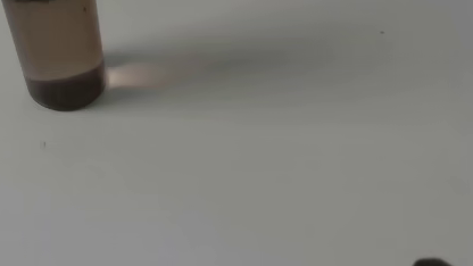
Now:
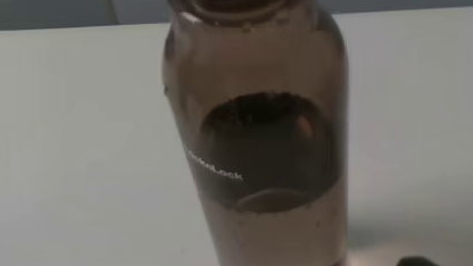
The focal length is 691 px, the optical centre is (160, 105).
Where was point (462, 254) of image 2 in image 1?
[179, 64]
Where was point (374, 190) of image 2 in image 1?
[128, 35]
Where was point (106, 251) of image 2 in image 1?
out of view
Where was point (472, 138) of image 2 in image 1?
[191, 4]
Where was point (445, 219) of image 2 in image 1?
[170, 48]
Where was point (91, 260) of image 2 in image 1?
out of view
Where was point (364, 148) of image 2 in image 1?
[123, 13]
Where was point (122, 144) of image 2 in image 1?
out of view
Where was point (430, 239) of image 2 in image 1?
[160, 58]
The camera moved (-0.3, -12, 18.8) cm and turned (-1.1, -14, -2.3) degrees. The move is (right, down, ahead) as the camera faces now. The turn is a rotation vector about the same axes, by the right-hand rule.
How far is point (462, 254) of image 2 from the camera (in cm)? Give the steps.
Same point in image 1: (179, 64)
Lens distortion: small
With the camera's turn undone = (179, 64) rotated by (1.1, 14, 2.3) degrees = (355, 53)
Disparity in y = 53 − 254 = -201 px
Pixels from centre = 53 − 105 = -52 px
Depth = (focal length × move down − pixels from centre × move ahead) ÷ disparity = (691 × (-12) − (-52) × 18.8) ÷ (-201) = (-8292 − (-977.6)) ÷ (-201) = -7314.4 ÷ (-201) = 36.4 cm
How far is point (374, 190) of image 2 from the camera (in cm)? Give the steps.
Same point in image 1: (128, 35)
Lens distortion: small
With the camera's turn undone = (128, 35) rotated by (1.1, 14, 2.3) degrees = (302, 22)
Disparity in y = 22 − 190 = -168 px
Pixels from centre = 22 − 105 = -83 px
Depth = (focal length × move down − pixels from centre × move ahead) ÷ disparity = (691 × (-12) − (-83) × 18.8) ÷ (-168) = (-8292 − (-1560.4)) ÷ (-168) = -6731.6 ÷ (-168) = 40.1 cm
